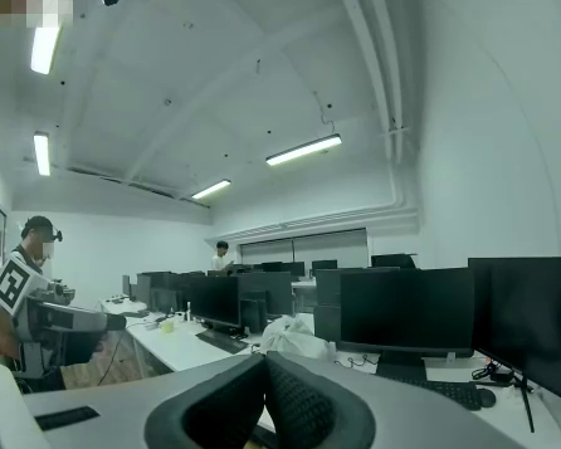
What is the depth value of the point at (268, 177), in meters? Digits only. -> 4.677
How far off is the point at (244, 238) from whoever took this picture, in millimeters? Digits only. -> 5016
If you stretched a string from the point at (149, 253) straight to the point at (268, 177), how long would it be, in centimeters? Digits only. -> 344.2
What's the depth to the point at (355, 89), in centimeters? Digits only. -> 231.4
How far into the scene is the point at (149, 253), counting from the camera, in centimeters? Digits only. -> 398.6
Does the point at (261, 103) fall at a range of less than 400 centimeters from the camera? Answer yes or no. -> Yes.
